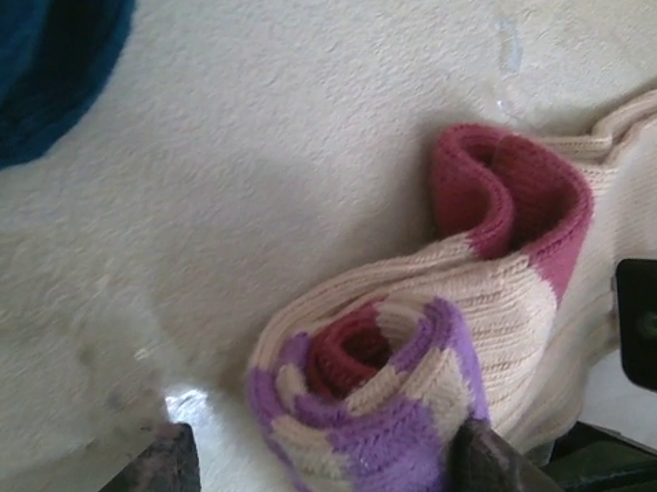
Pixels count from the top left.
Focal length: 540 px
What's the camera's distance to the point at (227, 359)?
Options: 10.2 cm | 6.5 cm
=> 10.2 cm
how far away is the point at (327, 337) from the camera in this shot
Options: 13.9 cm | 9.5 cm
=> 9.5 cm
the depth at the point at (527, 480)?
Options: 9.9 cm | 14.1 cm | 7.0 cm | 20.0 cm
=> 7.0 cm
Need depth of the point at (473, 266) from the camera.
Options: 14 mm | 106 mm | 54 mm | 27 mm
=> 106 mm
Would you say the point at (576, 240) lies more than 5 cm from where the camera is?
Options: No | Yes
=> Yes
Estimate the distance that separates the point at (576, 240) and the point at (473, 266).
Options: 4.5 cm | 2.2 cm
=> 2.2 cm
